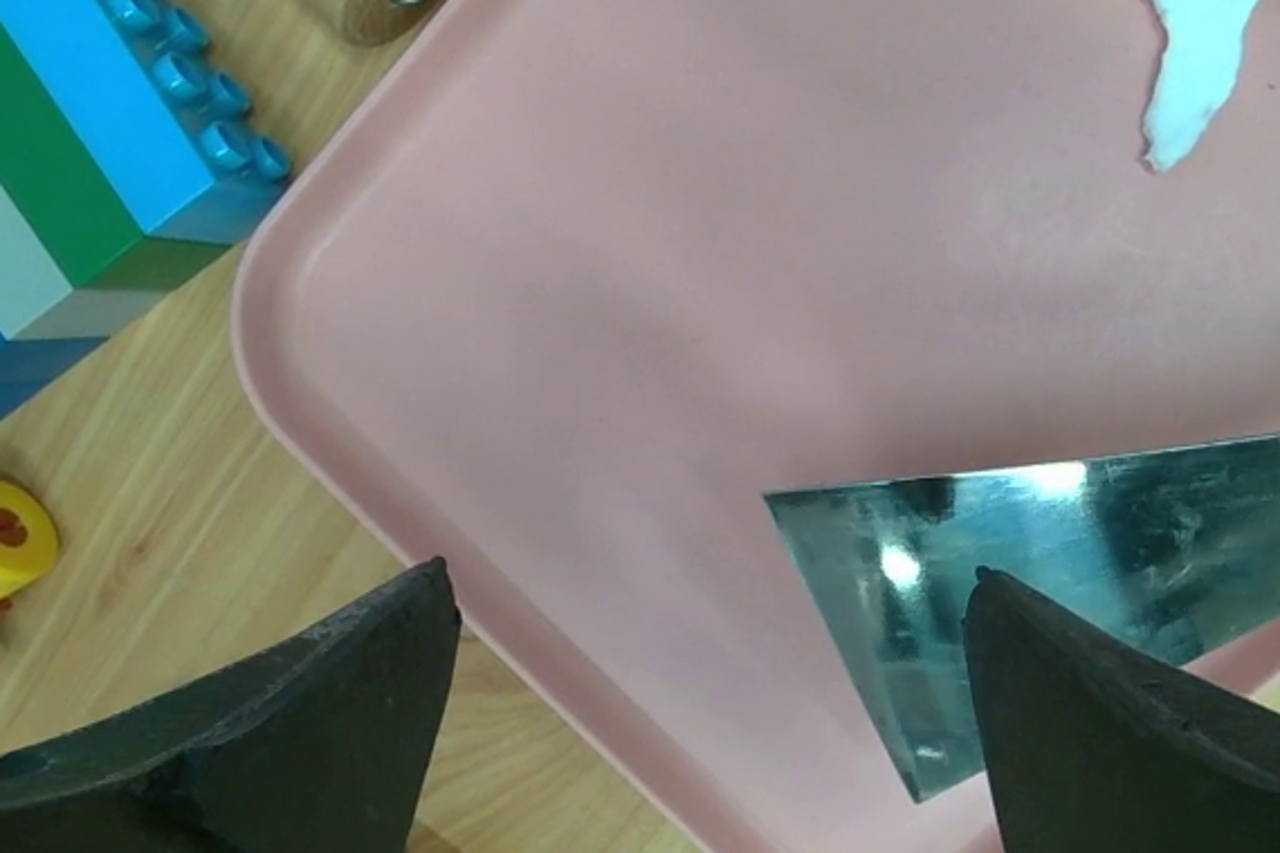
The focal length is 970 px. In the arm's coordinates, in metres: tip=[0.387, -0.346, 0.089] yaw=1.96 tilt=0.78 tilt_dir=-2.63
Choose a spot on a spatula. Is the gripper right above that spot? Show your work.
Spatula: at (1186, 542)
Spot straight below the gripper: (748, 513)
Gap right in the image ≈ 0.081 m
Gap up in the image ≈ 0.005 m, ignoring height (the point only appears below the landing spot because of the viewpoint)
Image right, in the arm's axes = (cos(yaw), sin(yaw)) = (cos(1.96), sin(1.96)) = (-0.379, 0.925)
Image up, in the arm's axes = (-sin(yaw), cos(yaw)) = (-0.925, -0.379)
Move = gap right × image right + gap up × image up = 0.081 × (-0.379, 0.925) + 0.005 × (-0.925, -0.379) = (-0.035, 0.073) m
Goal = tip + move = (0.387, -0.346) + (-0.035, 0.073) = (0.352, -0.273) m
Distance to move = √((-0.035)² + 0.073²) = 0.081 m
Lined up (within 0.02 m)? 0.081 ≥ 0.02, so no
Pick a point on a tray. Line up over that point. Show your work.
Tray: at (730, 239)
Spot straight below the gripper: (748, 513)
Gap right in the image ≈ -0.004 m
Gap up in the image ≈ 0.061 m
Image right, in the arm's axes = (cos(yaw), sin(yaw)) = (cos(1.96), sin(1.96)) = (-0.379, 0.925)
Image up, in the arm's axes = (-sin(yaw), cos(yaw)) = (-0.925, -0.379)
Move = gap right × image right + gap up × image up = -0.004 × (-0.379, 0.925) + 0.061 × (-0.925, -0.379) = (-0.055, -0.027) m
Goal = tip + move = (0.387, -0.346) + (-0.055, -0.027) = (0.332, -0.373) m
Distance to move = √((-0.055)² + (-0.027)²) = 0.061 m
Already lined up (within 0.02 m)? 0.061 ≥ 0.02, so no
